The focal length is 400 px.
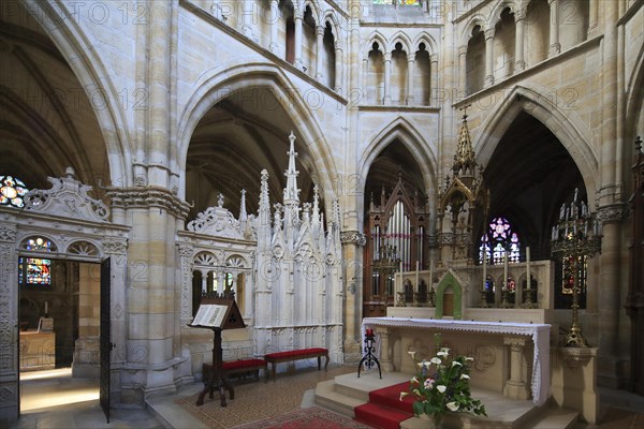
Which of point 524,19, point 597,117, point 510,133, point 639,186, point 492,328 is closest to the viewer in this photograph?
point 492,328

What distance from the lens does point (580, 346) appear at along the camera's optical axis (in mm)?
5707

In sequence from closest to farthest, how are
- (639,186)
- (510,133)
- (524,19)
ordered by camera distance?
(639,186) → (524,19) → (510,133)

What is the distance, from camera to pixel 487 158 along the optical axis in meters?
12.2

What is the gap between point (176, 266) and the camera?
7.74 meters

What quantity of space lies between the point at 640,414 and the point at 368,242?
312 inches

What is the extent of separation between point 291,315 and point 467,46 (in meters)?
10.2

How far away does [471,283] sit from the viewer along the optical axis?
6.62 m

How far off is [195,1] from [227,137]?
22.3 ft

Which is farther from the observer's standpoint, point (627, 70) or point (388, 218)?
point (388, 218)

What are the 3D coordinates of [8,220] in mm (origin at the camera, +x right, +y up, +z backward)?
(-4482, -84, -5695)

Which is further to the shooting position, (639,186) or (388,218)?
(388,218)

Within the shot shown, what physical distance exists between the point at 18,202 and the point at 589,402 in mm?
16600

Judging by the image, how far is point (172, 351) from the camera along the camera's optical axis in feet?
24.1

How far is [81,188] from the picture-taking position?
6.69m

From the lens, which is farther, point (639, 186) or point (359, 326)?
point (359, 326)

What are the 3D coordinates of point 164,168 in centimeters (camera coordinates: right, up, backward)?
(-285, 83, -723)

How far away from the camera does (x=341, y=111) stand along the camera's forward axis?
505 inches

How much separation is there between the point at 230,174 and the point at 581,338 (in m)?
14.7

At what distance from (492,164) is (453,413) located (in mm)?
12690

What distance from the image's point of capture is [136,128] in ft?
23.5

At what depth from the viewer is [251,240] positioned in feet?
29.9

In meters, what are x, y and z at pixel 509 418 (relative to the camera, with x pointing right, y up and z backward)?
(2.27, -2.48, -4.84)
